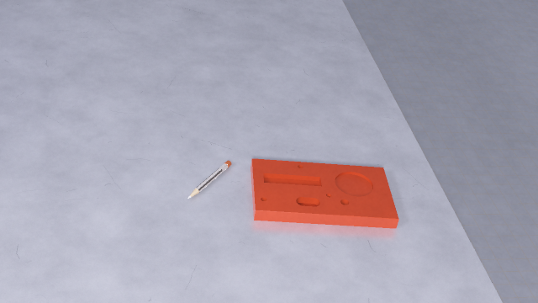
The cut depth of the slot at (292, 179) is 0.7 centimeters.
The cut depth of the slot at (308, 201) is 0.9 centimeters.
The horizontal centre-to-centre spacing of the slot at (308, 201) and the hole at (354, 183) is 7.5 centimeters.
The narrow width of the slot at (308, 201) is 1.6 centimeters.
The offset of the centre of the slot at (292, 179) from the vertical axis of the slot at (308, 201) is 4.4 centimeters.
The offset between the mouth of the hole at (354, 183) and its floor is 0.4 centimeters.
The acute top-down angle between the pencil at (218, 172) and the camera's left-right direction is 60°.
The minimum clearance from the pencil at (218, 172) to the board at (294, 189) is 2.5 centimeters.
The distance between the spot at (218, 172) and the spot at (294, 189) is 9.9 centimeters.
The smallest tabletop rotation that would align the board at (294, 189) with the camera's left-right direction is 3°.
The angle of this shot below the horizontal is 36°.
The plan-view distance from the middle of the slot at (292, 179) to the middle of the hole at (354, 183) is 7.9 centimeters.
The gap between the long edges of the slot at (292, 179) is 1.9 centimeters.
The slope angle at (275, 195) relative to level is 0°.
